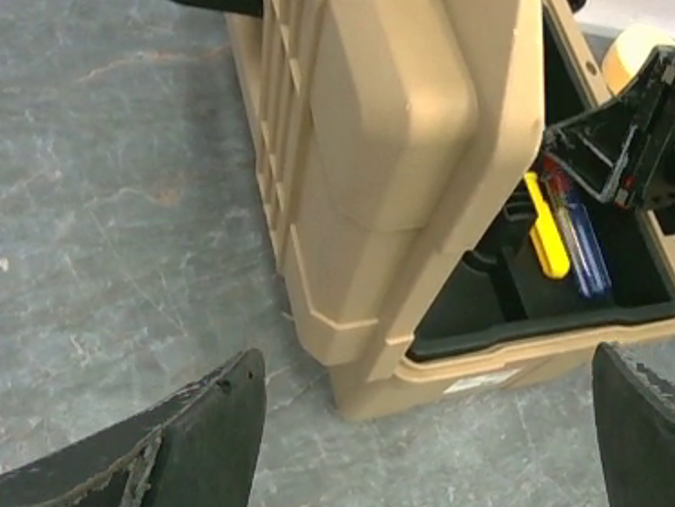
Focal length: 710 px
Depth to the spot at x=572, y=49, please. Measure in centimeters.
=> 54.9 cm
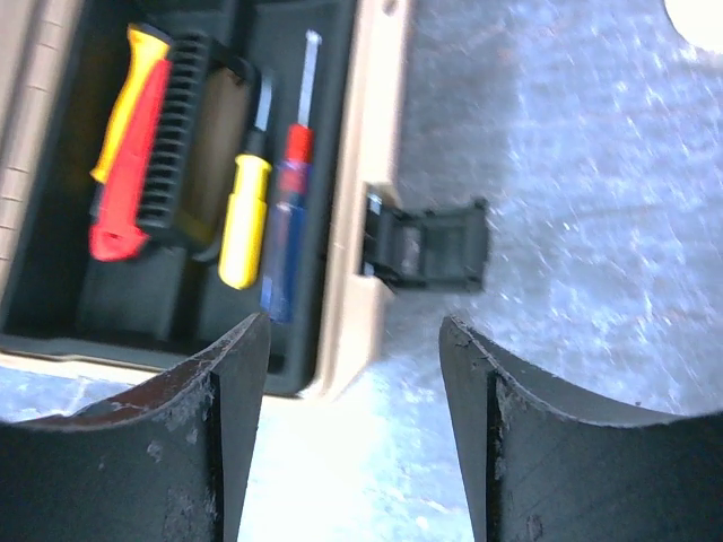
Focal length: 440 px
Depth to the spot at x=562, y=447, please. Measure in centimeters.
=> 6.3 cm
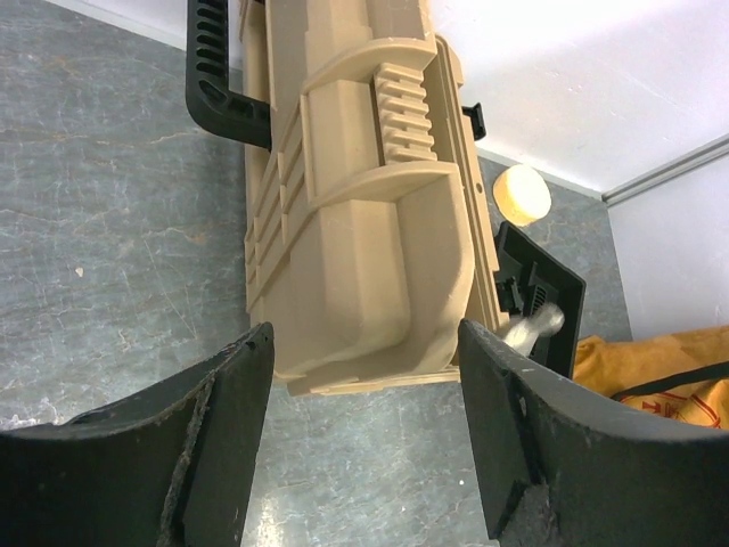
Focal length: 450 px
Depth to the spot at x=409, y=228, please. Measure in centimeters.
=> 16.8 cm
